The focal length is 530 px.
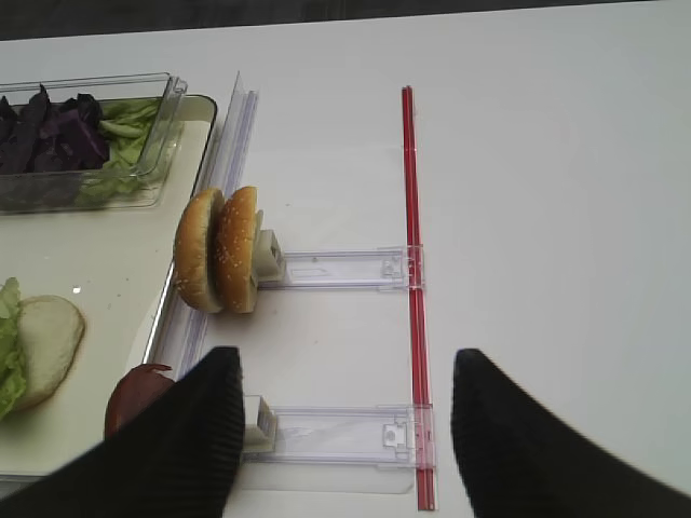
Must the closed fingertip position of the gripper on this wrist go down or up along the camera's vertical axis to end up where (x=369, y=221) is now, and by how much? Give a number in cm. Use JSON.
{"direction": "up", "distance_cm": 5.1}

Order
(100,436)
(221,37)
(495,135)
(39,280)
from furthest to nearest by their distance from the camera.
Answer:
(221,37)
(495,135)
(39,280)
(100,436)

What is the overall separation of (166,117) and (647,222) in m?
0.425

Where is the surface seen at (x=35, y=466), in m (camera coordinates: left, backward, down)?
(0.202, -0.342, 0.145)

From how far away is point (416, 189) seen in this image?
1.515ft

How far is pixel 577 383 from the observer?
0.346m

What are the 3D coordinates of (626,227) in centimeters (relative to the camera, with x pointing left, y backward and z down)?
(-21.9, -41.8, -1.2)

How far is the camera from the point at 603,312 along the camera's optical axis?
375 mm

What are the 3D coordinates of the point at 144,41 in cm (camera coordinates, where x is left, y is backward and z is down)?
(24.9, -64.6, -24.5)

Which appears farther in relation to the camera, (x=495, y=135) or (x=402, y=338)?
(x=495, y=135)

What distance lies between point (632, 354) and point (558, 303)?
5.6 cm

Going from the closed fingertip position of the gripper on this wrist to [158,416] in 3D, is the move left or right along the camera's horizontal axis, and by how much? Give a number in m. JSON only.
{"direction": "left", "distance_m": 0.031}

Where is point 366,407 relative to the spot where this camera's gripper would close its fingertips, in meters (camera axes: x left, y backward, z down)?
(-0.012, -0.228, 0.076)

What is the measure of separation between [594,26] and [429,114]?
23.2 cm

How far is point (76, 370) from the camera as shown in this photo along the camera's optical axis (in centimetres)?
38.1

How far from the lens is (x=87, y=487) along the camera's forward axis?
0.067 m

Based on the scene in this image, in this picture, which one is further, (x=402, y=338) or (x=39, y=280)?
(x=39, y=280)

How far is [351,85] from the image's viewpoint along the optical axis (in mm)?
561

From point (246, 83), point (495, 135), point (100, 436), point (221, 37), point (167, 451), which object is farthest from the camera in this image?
point (221, 37)

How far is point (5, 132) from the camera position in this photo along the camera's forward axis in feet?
1.697

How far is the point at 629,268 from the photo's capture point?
0.395 meters

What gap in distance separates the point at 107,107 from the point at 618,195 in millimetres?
481

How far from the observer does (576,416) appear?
33.3cm

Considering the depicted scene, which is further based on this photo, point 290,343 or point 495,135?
point 495,135

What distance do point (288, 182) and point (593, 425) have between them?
1.003 ft

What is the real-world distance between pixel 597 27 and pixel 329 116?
31.8 cm

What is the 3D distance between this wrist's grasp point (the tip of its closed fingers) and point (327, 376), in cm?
25.1
